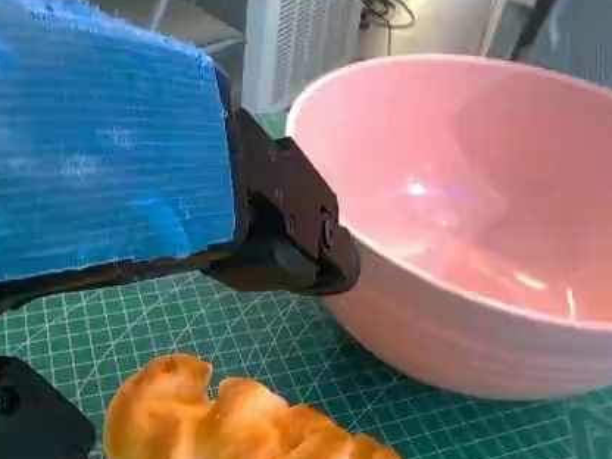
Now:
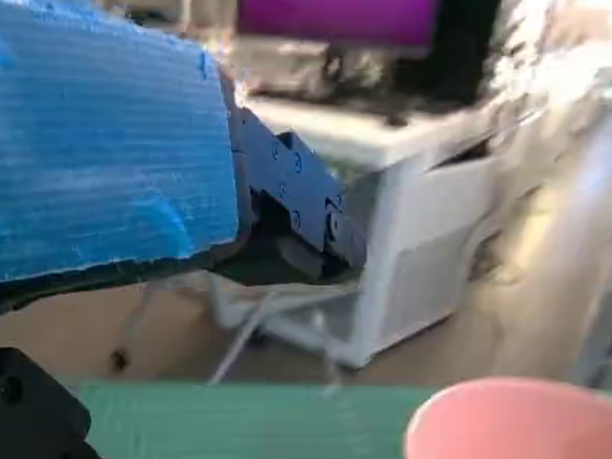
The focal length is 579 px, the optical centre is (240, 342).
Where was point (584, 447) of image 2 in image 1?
[484, 125]
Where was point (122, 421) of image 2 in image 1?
out of view
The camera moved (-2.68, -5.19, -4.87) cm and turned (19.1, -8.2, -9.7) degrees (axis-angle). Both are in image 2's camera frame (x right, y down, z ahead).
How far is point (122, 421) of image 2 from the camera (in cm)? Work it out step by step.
In image 1: out of view, so can't triangulate
Estimated depth ≈ 44.0 cm
